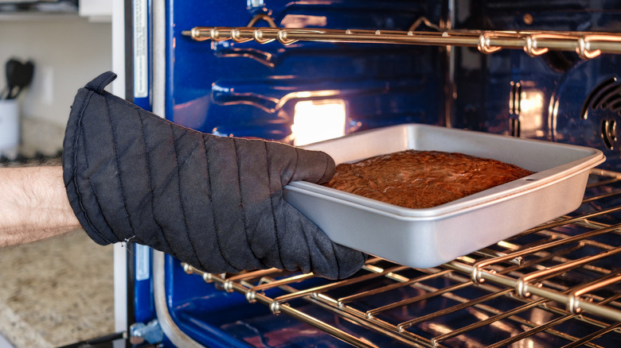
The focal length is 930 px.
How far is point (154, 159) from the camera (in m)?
0.881
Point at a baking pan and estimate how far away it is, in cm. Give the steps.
Location: (456, 214)
Edge pixels: (289, 203), (602, 160)
Size in the image = √((602 - 289)² + (203 - 160)²) = 316 px
Actual size ≈ 29.6 cm
Distance = focal length · actual size / size in the image = 930 · 29.6 / 316 = 87.1 cm
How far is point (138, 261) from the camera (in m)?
1.137
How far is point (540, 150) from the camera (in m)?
1.044
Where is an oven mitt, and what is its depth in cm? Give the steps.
Location: (192, 191)
Edge pixels: (65, 143), (364, 255)
Size in the image = √((364 - 65)² + (255 - 143)²) = 319 px
Actual size ≈ 30.4 cm
Distance = focal length · actual size / size in the image = 930 · 30.4 / 319 = 88.6 cm
